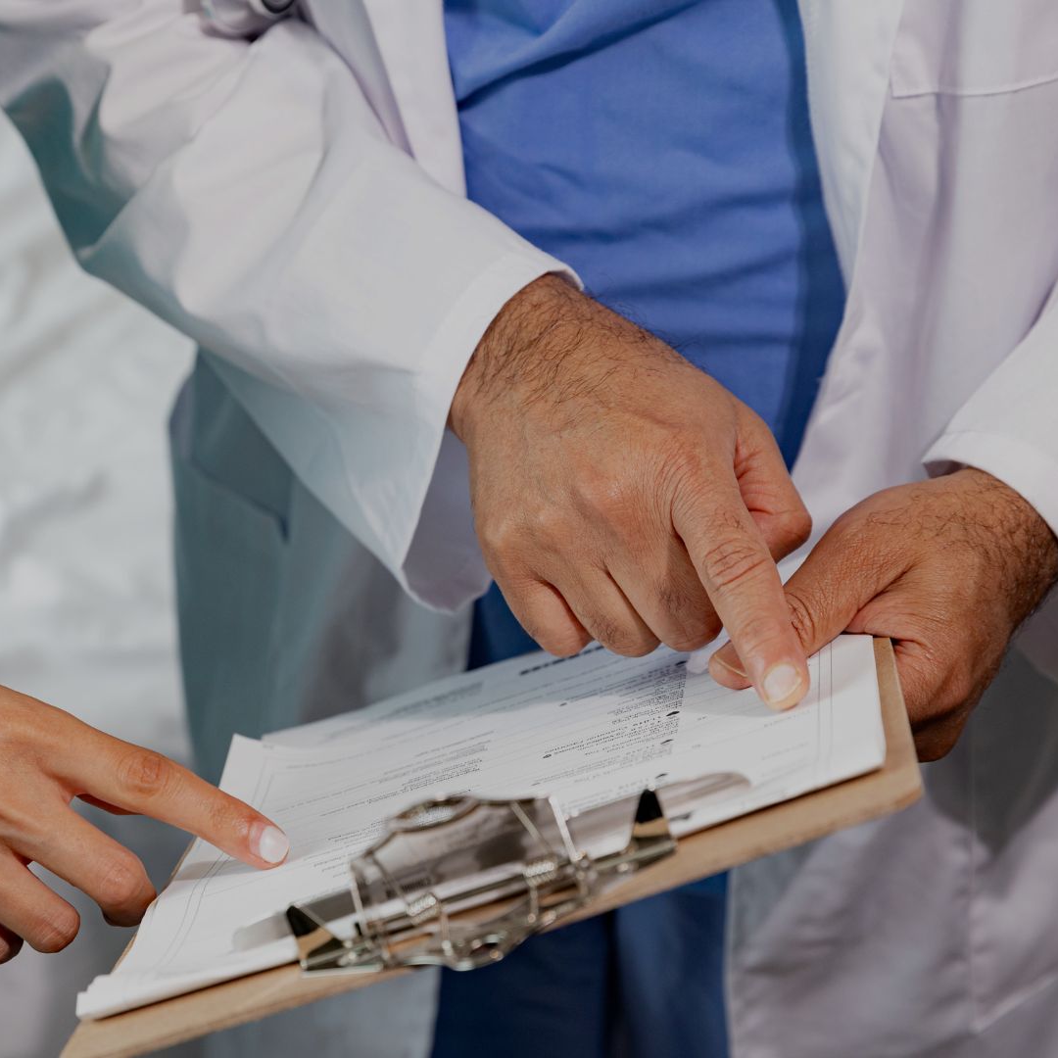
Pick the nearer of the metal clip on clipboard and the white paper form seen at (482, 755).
The metal clip on clipboard.

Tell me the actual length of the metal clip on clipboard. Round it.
11 centimetres.

